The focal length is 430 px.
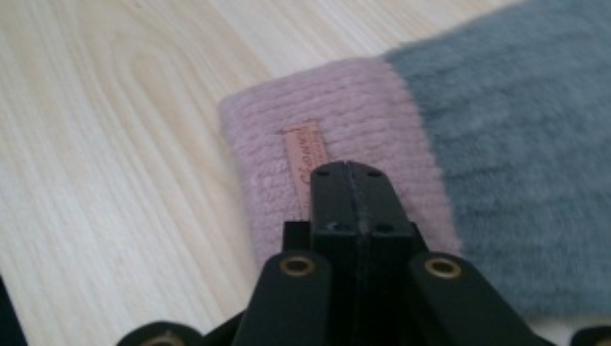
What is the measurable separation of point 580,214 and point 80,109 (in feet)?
0.519

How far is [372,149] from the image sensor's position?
11.2 cm

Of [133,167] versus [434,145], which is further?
[133,167]

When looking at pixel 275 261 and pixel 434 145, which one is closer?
pixel 275 261

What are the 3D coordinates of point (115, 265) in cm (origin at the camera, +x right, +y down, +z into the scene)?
(-5.7, 2.8, 13.0)

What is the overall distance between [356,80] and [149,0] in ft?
0.322

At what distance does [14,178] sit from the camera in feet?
0.472

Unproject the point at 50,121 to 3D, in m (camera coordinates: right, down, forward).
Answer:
(-0.091, -0.018, 0.151)

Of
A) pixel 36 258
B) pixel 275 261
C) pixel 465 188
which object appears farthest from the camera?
pixel 36 258

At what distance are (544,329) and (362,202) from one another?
5.4 cm

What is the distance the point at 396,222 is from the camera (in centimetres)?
7.7

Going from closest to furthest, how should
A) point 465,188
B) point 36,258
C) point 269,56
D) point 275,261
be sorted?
point 275,261 → point 465,188 → point 36,258 → point 269,56

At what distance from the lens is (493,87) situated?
0.129m

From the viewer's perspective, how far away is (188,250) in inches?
5.10

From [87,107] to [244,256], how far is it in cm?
8.0

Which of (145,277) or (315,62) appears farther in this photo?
(315,62)

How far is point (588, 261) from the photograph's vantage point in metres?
0.098

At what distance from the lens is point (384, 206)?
83mm

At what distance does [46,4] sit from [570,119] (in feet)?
0.638

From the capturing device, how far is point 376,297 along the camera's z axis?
0.249 feet

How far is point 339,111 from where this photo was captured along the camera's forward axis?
0.118 m

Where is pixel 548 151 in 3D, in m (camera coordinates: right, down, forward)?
(0.064, -0.006, 0.113)

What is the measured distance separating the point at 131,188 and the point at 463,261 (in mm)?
107
